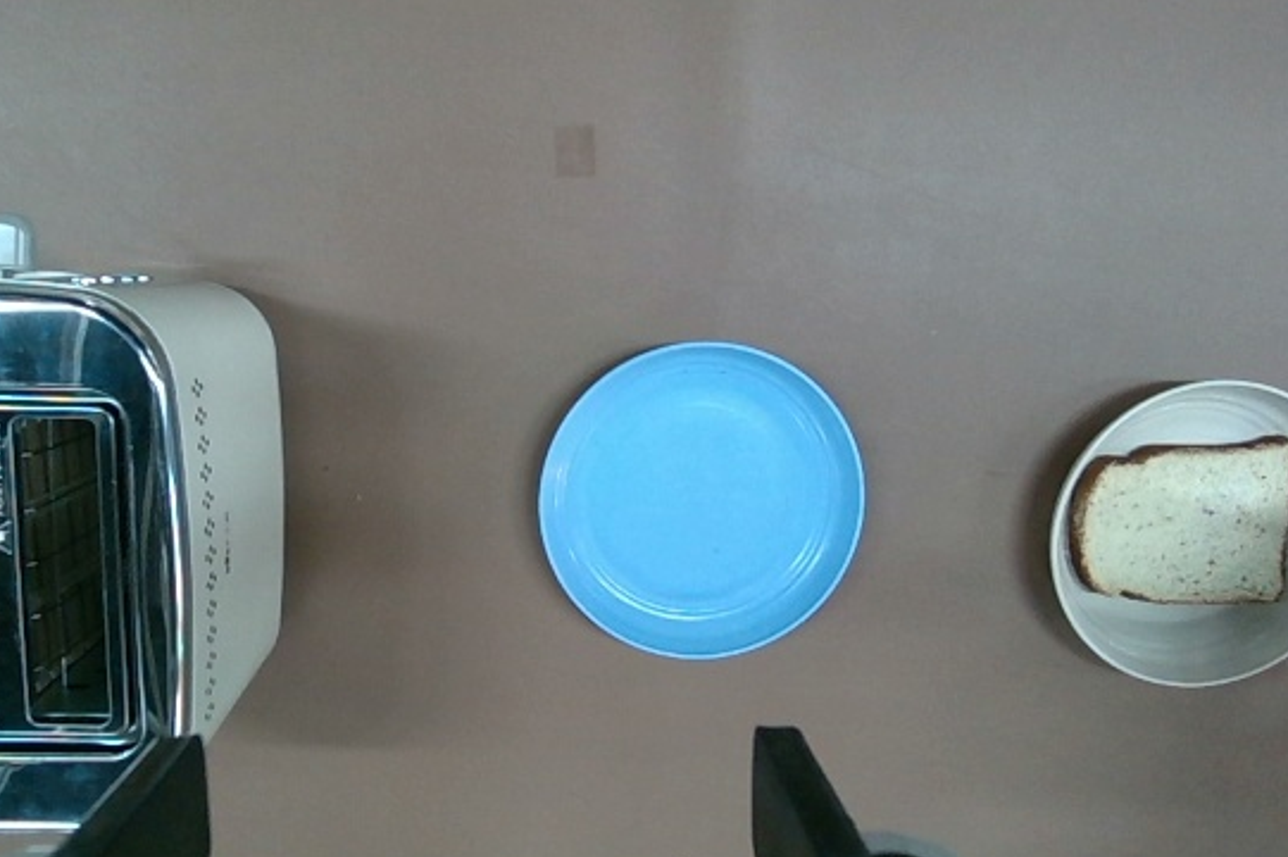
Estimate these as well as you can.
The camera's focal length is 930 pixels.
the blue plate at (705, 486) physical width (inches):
7.7
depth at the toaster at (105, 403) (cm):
38.4
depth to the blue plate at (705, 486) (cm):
57.6
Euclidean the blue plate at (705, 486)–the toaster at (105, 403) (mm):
346
